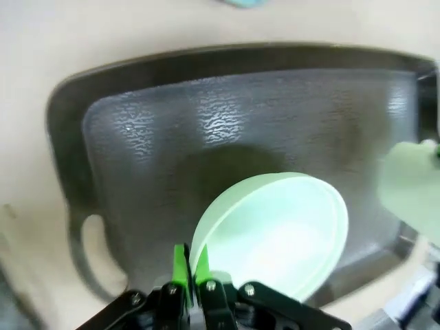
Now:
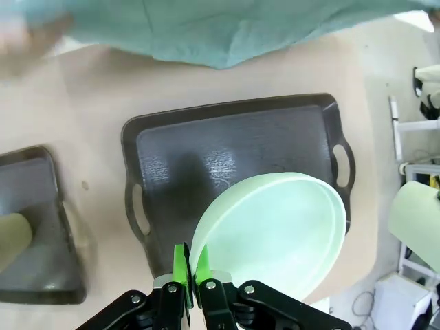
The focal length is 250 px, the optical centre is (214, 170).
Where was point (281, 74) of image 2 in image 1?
[368, 10]
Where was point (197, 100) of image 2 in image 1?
[217, 35]
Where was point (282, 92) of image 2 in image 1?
[370, 41]
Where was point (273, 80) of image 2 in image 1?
[358, 16]
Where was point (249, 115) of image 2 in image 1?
[318, 74]
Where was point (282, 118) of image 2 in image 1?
[369, 87]
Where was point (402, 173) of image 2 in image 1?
hidden
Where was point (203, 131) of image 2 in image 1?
[227, 103]
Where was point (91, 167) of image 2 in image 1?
[11, 179]
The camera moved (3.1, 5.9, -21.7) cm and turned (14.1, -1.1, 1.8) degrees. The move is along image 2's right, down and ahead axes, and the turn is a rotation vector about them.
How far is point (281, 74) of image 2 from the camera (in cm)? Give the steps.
Match in image 1: (368, 10)
Lens distortion: too large to triangulate
Depth ≈ 43.0 cm
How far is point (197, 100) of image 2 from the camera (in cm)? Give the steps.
Match in image 1: (217, 35)
Lens distortion: too large to triangulate
Depth ≈ 40.5 cm
